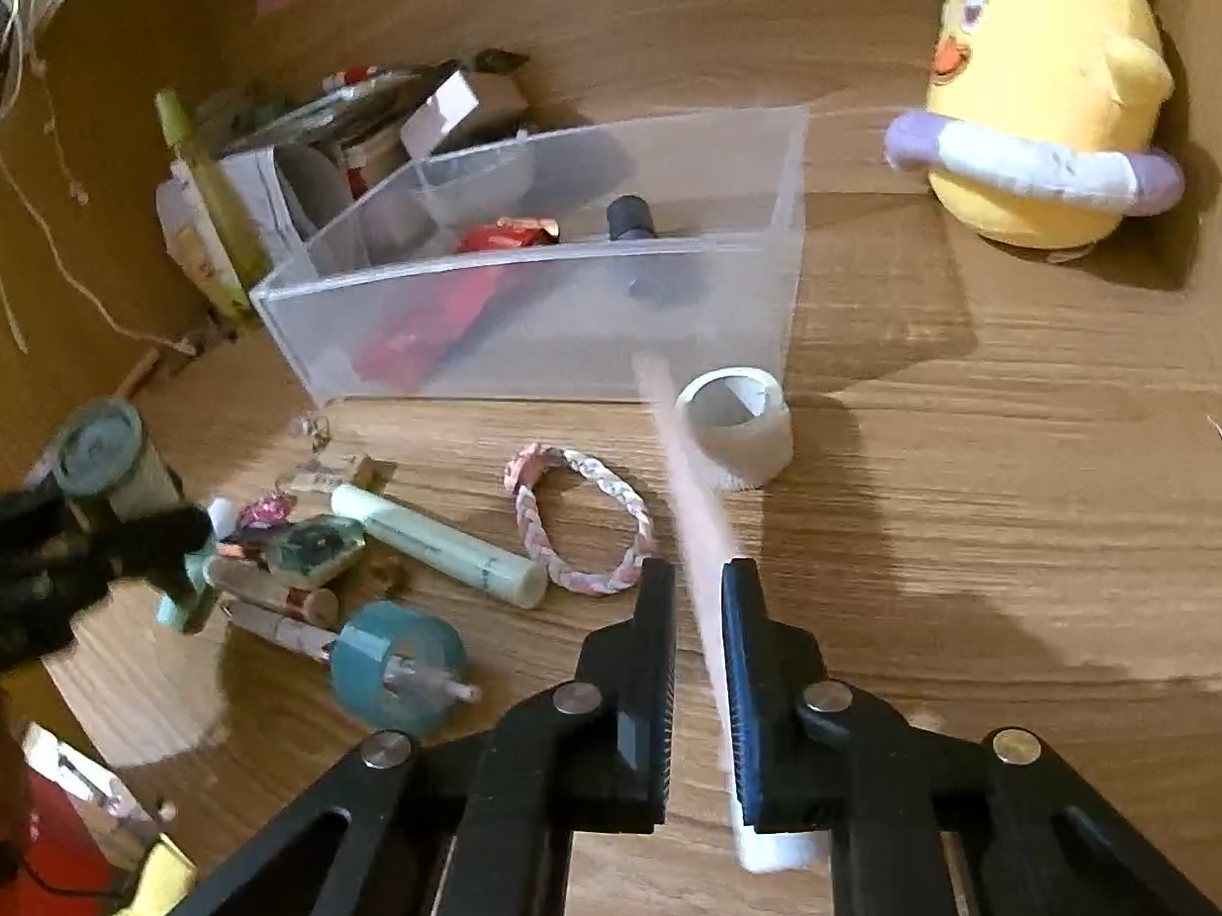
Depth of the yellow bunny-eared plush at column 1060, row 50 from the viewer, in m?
~0.189 metres
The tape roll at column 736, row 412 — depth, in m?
~0.217 metres
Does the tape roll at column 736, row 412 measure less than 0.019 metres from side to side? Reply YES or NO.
NO
